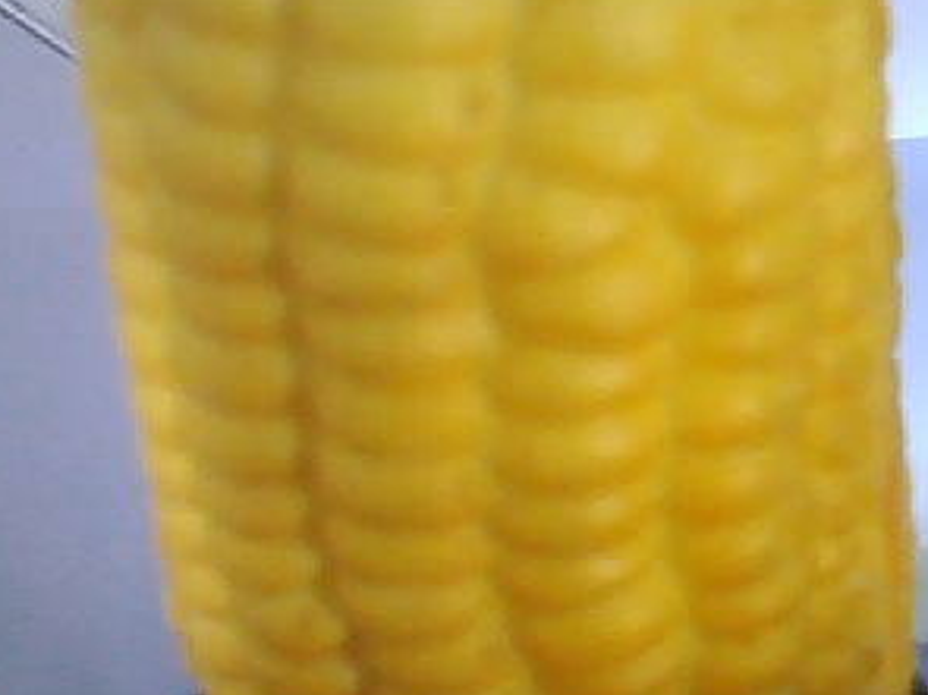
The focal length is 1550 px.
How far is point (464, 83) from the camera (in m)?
0.072
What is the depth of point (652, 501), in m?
0.080
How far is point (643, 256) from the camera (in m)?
0.075
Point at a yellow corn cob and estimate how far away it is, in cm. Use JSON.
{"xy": [482, 17], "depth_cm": 7.1}
